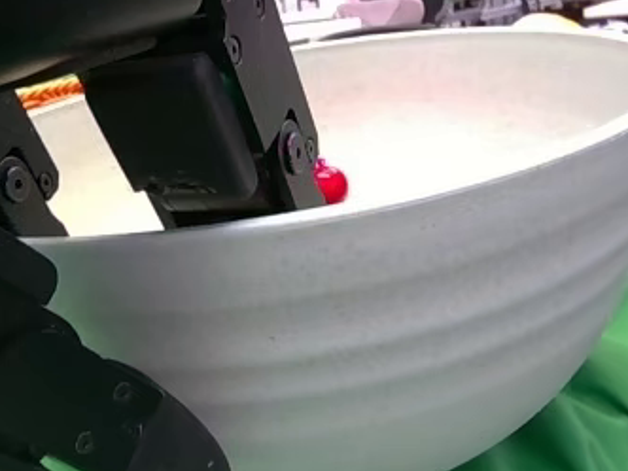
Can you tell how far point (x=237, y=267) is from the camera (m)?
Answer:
0.125 m
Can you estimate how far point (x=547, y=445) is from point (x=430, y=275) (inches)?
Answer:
3.6 in
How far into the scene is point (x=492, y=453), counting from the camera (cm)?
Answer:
20.0 cm
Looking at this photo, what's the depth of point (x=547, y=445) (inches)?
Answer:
7.9 in
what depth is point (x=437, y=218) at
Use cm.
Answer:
12.7 cm
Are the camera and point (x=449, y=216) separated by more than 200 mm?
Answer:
no
